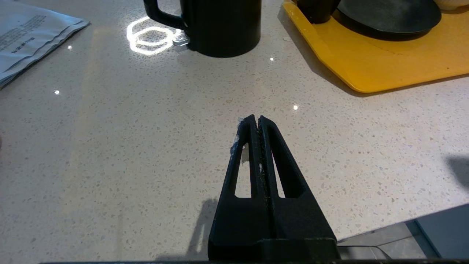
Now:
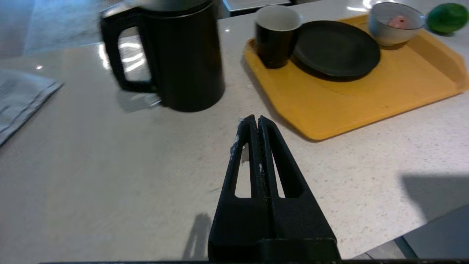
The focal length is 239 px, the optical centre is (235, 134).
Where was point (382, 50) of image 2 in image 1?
[443, 13]
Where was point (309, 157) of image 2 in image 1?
[353, 110]
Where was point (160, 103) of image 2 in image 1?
[189, 46]
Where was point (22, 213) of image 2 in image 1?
[36, 136]
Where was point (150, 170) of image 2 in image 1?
[173, 108]
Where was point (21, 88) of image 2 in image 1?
[48, 23]
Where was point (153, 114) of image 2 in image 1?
[181, 58]
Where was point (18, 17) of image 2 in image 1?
out of view
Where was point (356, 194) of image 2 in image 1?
[410, 153]
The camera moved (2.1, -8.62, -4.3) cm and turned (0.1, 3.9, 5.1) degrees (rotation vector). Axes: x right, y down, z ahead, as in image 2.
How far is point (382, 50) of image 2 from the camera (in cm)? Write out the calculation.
In image 1: (443, 13)
Lens distortion: small
Corrected for the turn = (443, 13) rotated by (-0.1, -3.9, -5.1) degrees = (405, 3)
Parallax in y = 3 - 50 = -47 px
Pixels from centre = 3 - 134 = -131 px
Depth = (focal length * move down - pixels from centre * move ahead) / parallax = (239 * (-8.62) - (-131) * (-4.3)) / (-47) = (-2060.18 - 563.3) / (-47) = -2623.48 / (-47) = 55.8 cm
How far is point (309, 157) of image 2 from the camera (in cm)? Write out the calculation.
In image 1: (353, 110)
Lens distortion: small
Corrected for the turn = (353, 110) rotated by (-0.1, -3.9, -5.1) degrees = (331, 102)
Parallax in y = 102 - 157 = -55 px
Pixels from centre = 102 - 134 = -32 px
Depth = (focal length * move down - pixels from centre * move ahead) / parallax = (239 * (-8.62) - (-32) * (-4.3)) / (-55) = (-2060.18 - 137.6) / (-55) = -2197.78 / (-55) = 40.0 cm
